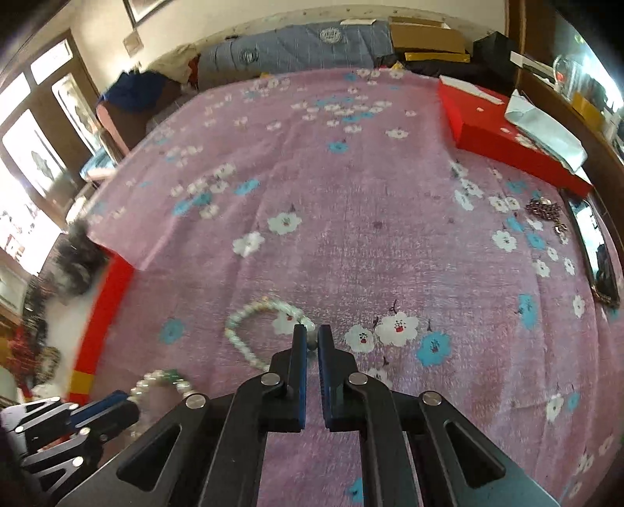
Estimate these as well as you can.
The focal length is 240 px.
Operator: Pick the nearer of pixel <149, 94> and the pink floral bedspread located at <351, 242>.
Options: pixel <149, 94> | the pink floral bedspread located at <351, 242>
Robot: the pink floral bedspread located at <351, 242>
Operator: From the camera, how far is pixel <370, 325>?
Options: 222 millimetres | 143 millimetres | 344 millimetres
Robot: 143 millimetres
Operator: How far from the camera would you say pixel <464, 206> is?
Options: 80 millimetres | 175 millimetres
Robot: 175 millimetres
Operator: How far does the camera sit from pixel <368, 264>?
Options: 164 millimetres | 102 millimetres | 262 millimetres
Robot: 164 millimetres
